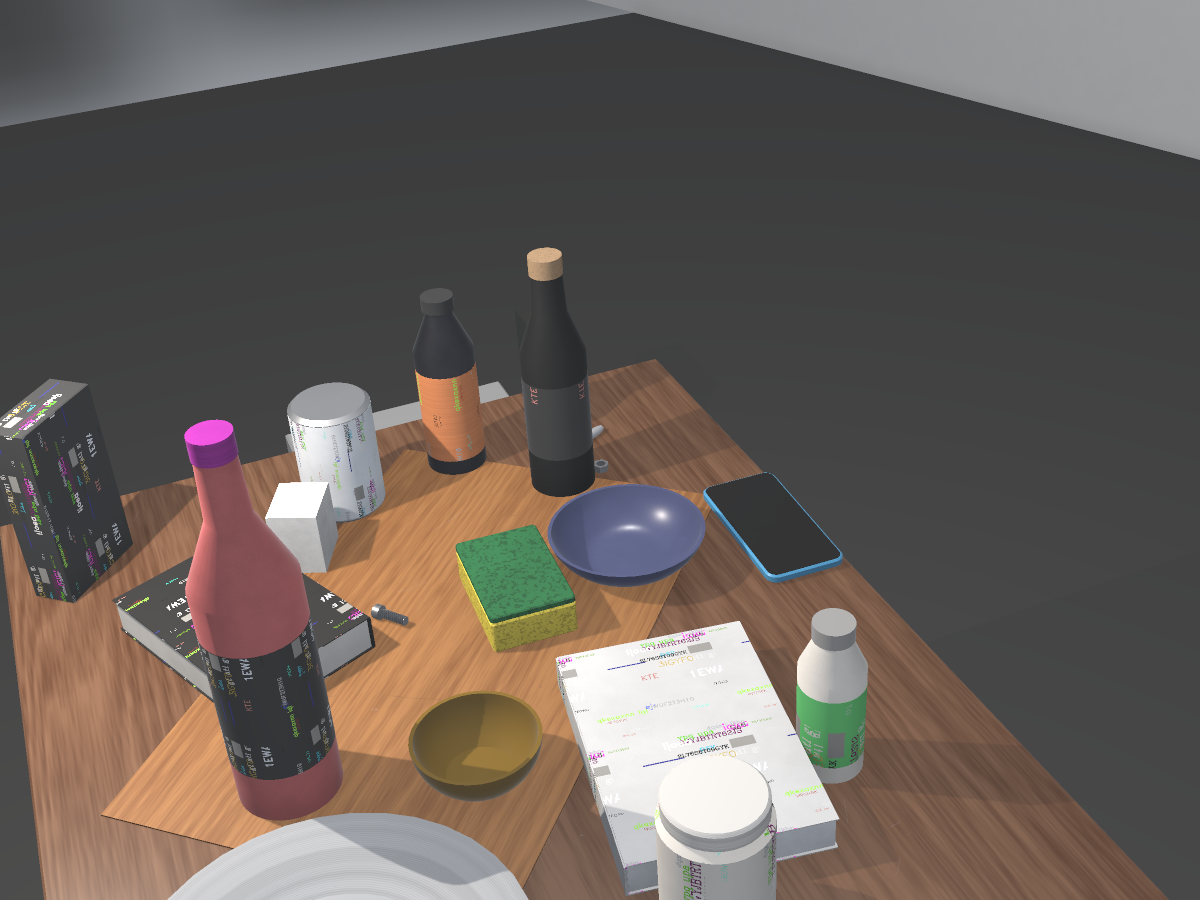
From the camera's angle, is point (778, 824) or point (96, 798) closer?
point (778, 824)

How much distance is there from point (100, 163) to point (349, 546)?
3883 mm

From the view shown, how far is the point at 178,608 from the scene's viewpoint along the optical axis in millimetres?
1217

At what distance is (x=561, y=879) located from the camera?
1.00 metres

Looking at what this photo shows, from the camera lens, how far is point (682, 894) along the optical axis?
34.67 inches

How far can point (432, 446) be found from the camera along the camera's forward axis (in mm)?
1409

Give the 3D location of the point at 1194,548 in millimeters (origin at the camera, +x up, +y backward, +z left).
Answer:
(-185, -2792, -1114)

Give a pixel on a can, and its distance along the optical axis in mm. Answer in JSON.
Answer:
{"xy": [338, 447], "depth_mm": 1314}

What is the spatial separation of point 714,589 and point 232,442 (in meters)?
0.47

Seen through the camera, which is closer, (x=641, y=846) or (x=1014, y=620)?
(x=641, y=846)

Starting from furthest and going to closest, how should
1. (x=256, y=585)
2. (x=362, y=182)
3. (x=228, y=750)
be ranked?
(x=362, y=182)
(x=228, y=750)
(x=256, y=585)

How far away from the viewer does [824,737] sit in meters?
1.03

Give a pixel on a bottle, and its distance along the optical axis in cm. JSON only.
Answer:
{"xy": [555, 385], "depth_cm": 131.2}

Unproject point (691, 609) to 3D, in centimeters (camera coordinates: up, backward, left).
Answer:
(-13.2, -122.9, -7.5)

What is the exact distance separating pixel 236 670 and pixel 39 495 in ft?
1.14

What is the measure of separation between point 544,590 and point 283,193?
3546 millimetres

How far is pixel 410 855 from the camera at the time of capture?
3.290 ft

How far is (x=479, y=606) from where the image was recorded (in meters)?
1.21

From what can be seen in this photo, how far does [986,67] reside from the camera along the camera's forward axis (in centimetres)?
474.2
